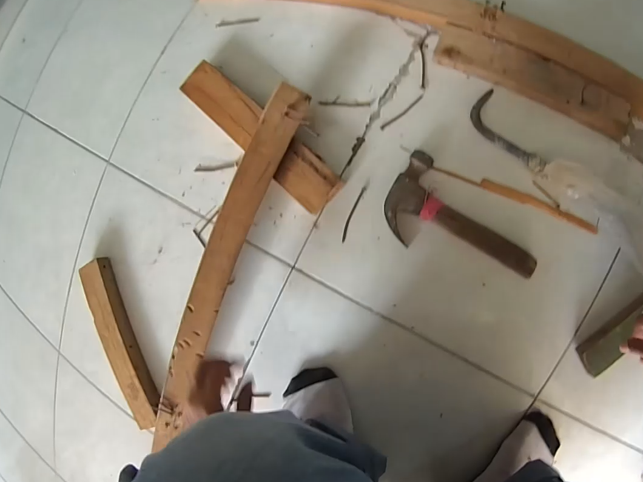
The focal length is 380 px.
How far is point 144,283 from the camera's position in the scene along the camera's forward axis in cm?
55.9

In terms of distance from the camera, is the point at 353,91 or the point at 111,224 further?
the point at 111,224

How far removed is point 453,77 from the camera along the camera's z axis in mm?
461

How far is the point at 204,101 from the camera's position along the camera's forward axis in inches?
19.77

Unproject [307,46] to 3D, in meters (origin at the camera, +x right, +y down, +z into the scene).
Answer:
(-0.030, -0.290, 0.506)

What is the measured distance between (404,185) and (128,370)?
0.514 meters

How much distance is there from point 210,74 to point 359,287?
38.0 centimetres

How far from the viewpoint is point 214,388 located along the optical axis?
0.389 m

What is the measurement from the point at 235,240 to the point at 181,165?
18.6 centimetres

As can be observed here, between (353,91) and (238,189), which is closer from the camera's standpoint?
(238,189)

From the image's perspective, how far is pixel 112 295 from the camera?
55.1 cm

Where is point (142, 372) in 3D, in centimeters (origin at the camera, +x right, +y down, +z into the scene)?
(-30.6, 20.5, 54.7)

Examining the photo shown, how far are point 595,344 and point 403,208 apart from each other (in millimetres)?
325

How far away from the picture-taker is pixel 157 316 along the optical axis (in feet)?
1.831

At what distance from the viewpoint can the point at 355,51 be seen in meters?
0.493

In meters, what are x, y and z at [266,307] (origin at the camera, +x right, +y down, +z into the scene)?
(-0.080, 0.092, 0.523)

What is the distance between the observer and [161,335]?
1.826 ft

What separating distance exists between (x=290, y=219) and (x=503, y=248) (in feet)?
0.942

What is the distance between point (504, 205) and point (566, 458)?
412 millimetres

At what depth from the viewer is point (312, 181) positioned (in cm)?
47.3

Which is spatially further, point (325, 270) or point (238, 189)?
point (325, 270)
